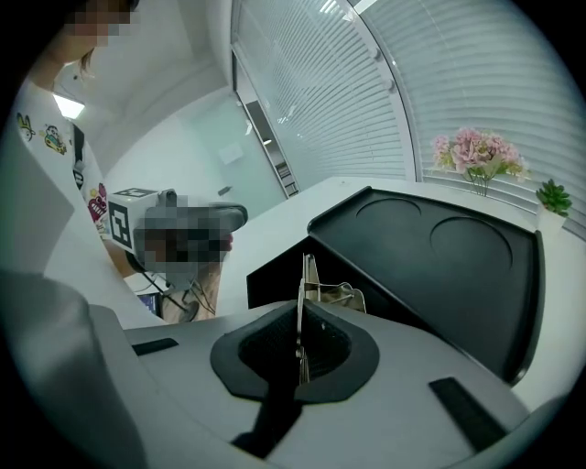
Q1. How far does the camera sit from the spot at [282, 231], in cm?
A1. About 39.2 cm.

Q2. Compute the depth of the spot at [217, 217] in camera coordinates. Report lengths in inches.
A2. About 5.7 in.

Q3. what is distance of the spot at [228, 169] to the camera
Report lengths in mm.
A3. About 1786 mm.

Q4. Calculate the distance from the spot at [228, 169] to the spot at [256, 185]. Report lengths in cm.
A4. About 47.9 cm.

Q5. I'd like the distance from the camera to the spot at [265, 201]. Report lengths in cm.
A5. About 211.3 cm.

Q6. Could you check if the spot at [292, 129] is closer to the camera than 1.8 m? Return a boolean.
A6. True

